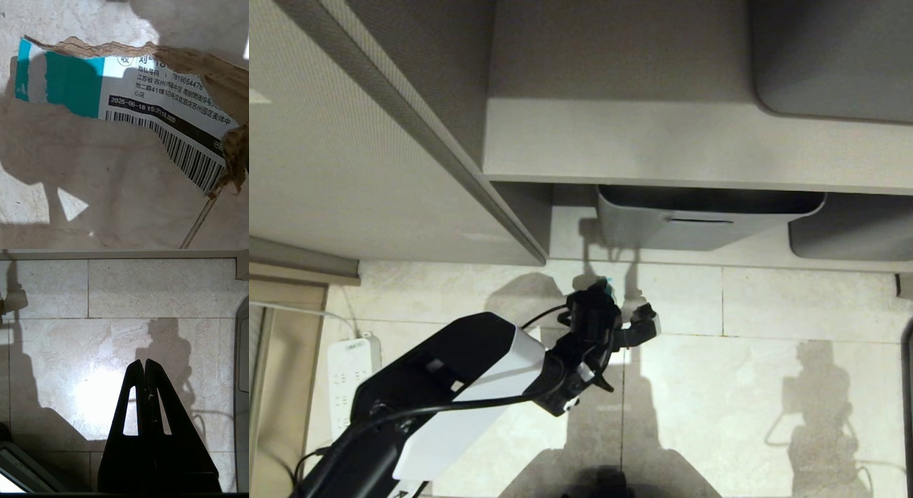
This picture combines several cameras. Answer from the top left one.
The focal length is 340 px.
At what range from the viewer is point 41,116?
0.165 m

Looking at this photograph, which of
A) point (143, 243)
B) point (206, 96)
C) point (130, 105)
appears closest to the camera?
point (206, 96)

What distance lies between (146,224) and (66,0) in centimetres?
11.1

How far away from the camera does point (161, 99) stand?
13.5 cm

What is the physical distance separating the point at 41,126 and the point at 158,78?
0.068 metres

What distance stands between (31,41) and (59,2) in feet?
0.077

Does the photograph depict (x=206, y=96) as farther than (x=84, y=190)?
No

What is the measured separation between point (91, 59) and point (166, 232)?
0.293 feet

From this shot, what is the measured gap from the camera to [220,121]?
4.56 inches

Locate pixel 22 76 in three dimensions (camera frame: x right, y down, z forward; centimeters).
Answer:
(-5.0, -2.3, 15.9)

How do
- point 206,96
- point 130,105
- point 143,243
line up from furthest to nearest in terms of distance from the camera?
point 143,243 → point 130,105 → point 206,96

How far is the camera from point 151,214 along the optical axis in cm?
16.6

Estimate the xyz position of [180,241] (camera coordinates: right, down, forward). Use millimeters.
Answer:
(26, 55, 166)

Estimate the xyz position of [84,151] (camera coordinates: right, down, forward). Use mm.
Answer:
(-20, 13, 164)

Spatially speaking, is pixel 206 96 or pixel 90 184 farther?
pixel 90 184

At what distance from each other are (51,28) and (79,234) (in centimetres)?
11.1

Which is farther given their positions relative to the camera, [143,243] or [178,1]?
[143,243]

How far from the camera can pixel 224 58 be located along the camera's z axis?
0.130 m

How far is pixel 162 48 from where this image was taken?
135 mm

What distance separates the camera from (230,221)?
0.154 m

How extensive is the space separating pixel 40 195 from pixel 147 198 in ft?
0.205

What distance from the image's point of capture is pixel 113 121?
0.151 meters

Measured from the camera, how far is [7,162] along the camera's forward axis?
185 millimetres
